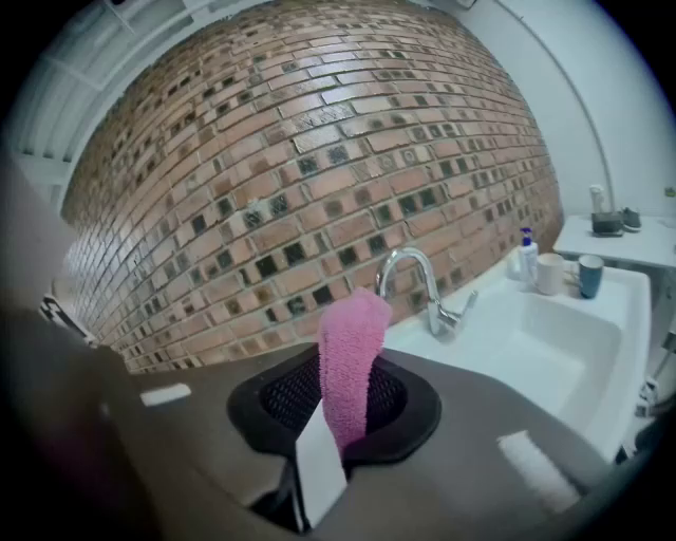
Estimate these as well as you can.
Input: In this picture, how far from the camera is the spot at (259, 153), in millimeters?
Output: approx. 317 millimeters
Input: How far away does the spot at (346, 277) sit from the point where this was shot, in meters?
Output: approx. 0.387 meters
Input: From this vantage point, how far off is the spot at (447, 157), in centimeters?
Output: approx. 35.9 centimeters
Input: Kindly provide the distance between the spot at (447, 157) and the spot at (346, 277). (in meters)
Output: approx. 0.454 meters
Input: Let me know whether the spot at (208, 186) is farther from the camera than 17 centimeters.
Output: yes
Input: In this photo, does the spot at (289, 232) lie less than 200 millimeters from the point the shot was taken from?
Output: no
